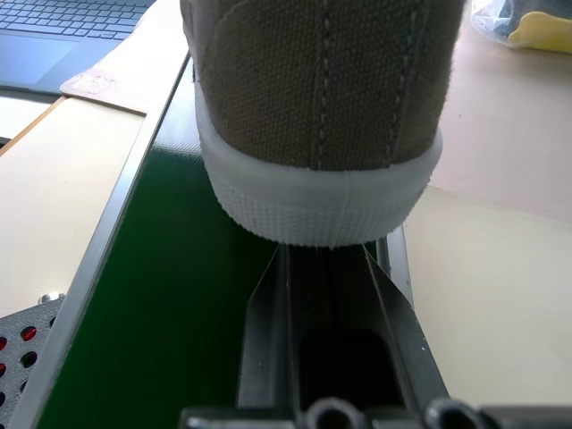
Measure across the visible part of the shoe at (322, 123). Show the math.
True size ≈ 4.2 cm
Edge pixels: (197, 123), (437, 123)
Size in the image = 437 - 197 = 240 px
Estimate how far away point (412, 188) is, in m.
0.061
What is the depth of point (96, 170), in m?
0.178
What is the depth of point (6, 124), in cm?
24.4
